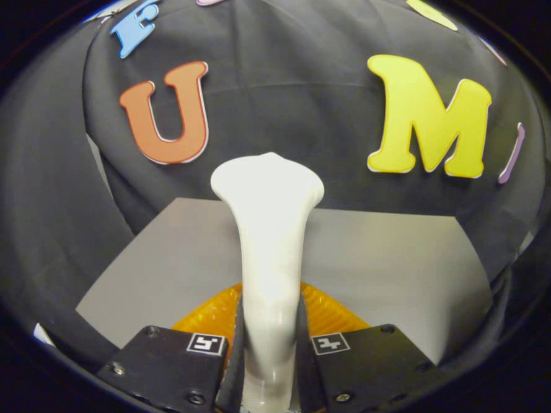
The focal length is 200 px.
Prompt: Quick sanity check: the spot at [375, 300] more than 10 cm out from the camera? Write 1 for yes and 0 for no.
Response: 1

Prompt: how far away is the grey tabletop @ [398, 257] from the camera in this shot
Measure in centimetres. Round it.
Response: 18 cm

Prompt: ok so the spot at [195, 250] and the spot at [295, 94], which one is further away from the camera in this shot
Response: The spot at [295, 94]

Prompt: Give me the range from the camera to the spot at [322, 261]. Measure in centimetres. Round it.
Response: 19 cm

